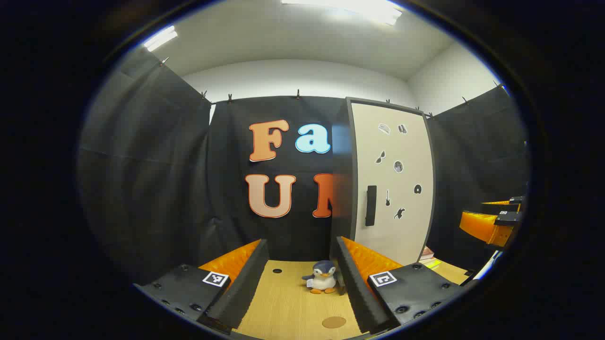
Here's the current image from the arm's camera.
<question>From where the camera is, is point x=405, y=244 the more distant one compared to the small penguin toy at pixel x=323, y=277?</question>
<answer>no</answer>
<question>How far off is point x=337, y=81 from whoever took this picture? Tell me briefly.</question>
<answer>Point x=337, y=81 has a depth from the camera of 55.0 inches.</answer>
<question>Camera distance of point x=311, y=145? Tell me briefly.</question>
<answer>The estimated depth of point x=311, y=145 from the camera is 39.5 inches.</answer>
<question>Compute the norm of the vector from the small penguin toy at pixel x=323, y=277 to point x=298, y=278. Tell me briefly.</question>
<answer>As the crow flies, the small penguin toy at pixel x=323, y=277 to point x=298, y=278 is 9.2 inches.</answer>
<question>is the camera less than 30 inches away from point x=272, y=71</question>
<answer>no</answer>
<question>Estimate the true distance between point x=405, y=244 and point x=272, y=71. Tell me briefly.</question>
<answer>The actual distance between point x=405, y=244 and point x=272, y=71 is close to 80.5 inches.</answer>
